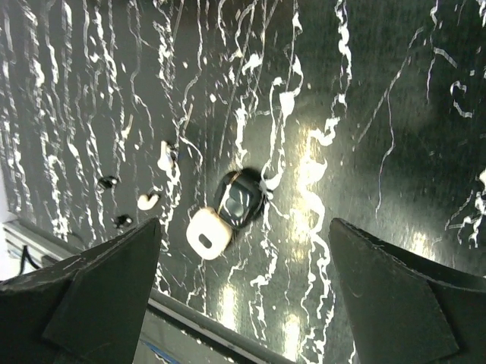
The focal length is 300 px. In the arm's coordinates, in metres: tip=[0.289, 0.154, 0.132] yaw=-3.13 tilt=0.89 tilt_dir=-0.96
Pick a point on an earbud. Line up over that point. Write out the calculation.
Earbud: at (146, 202)
Going straight down, the gripper lands at: (326, 186)
Error right in the picture: about -0.224 m
Error up in the picture: about -0.040 m
Picture right, in the arm's axes = (cos(yaw), sin(yaw)) = (cos(-3.13), sin(-3.13)) = (-1.000, -0.012)
Picture up, in the arm's axes = (-sin(yaw), cos(yaw)) = (0.012, -1.000)
Move = error right * picture right + error up * picture up = -0.224 * (-1.000, -0.012) + (-0.040) * (0.012, -1.000) = (0.224, 0.043) m
Target = tip + move = (0.289, 0.154) + (0.224, 0.043) = (0.513, 0.197) m
Length of the move = sqrt(0.224^2 + 0.043^2) = 0.228 m
Lined up to begin with (within 0.02 m)? 0.228 >= 0.02, so no
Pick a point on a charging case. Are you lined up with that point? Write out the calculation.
Charging case: at (208, 234)
Going straight down, the gripper lands at: (326, 186)
Error right in the picture: about -0.111 m
Error up in the picture: about -0.057 m
Picture right, in the arm's axes = (cos(yaw), sin(yaw)) = (cos(-3.13), sin(-3.13)) = (-1.000, -0.012)
Picture up, in the arm's axes = (-sin(yaw), cos(yaw)) = (0.012, -1.000)
Move = error right * picture right + error up * picture up = -0.111 * (-1.000, -0.012) + (-0.057) * (0.012, -1.000) = (0.110, 0.058) m
Target = tip + move = (0.289, 0.154) + (0.110, 0.058) = (0.399, 0.212) m
Length of the move = sqrt(0.110^2 + 0.058^2) = 0.124 m
Lined up (within 0.02 m)? 0.124 >= 0.02, so no
